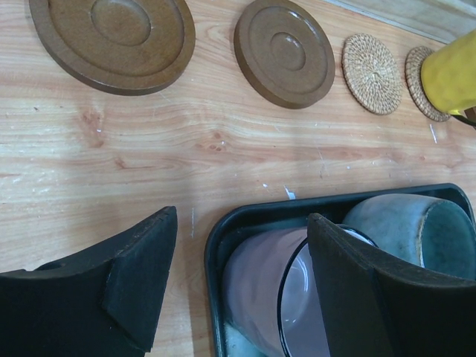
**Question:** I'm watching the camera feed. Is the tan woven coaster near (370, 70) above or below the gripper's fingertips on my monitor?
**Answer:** above

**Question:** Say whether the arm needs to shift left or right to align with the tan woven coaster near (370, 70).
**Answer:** right

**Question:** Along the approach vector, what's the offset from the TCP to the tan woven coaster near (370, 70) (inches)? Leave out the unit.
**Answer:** 9.1

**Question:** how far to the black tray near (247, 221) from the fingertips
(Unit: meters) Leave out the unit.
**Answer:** 0.080

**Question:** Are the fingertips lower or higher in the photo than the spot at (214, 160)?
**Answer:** lower

